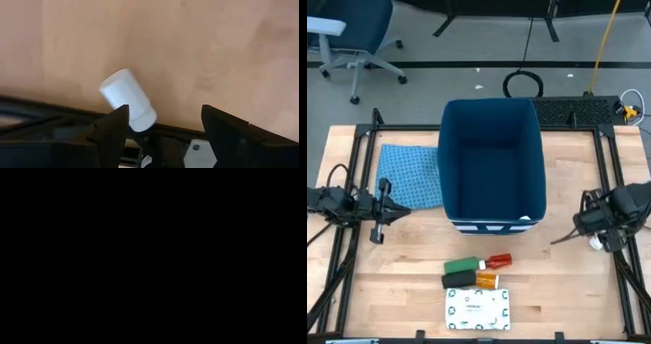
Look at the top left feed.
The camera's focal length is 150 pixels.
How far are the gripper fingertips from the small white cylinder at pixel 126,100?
I estimate 76 mm.

